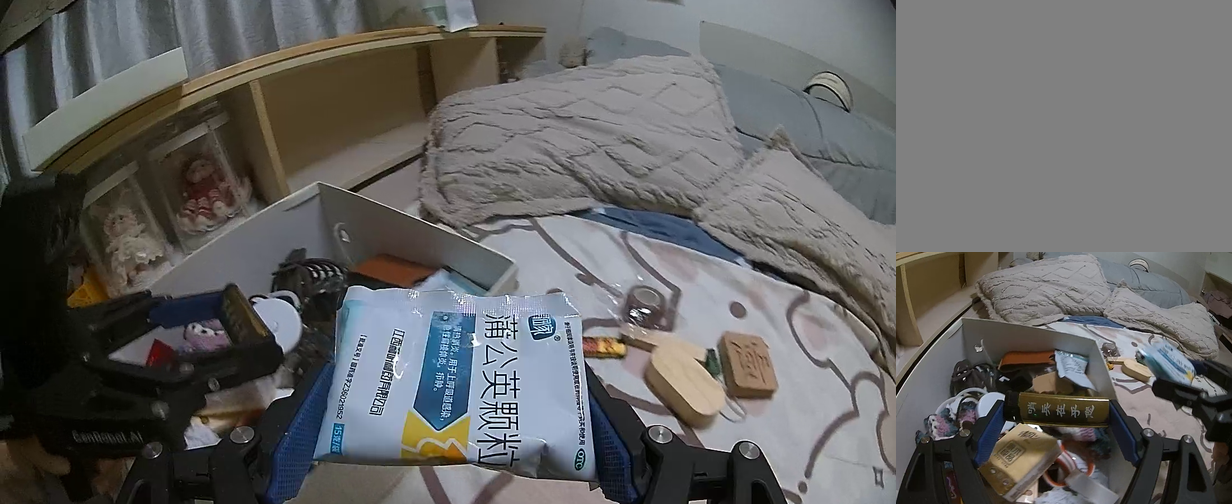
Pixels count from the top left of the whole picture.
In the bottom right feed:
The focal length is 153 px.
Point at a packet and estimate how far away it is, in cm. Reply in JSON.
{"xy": [1167, 363], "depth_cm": 12.0}
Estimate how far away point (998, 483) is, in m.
0.088
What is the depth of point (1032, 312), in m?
0.464
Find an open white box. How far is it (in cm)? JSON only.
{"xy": [1029, 338], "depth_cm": 27.4}
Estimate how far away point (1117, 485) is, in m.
0.117
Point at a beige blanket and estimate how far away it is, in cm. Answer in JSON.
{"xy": [1047, 291], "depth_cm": 52.3}
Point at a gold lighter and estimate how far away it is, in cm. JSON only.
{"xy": [1059, 409], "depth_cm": 10.6}
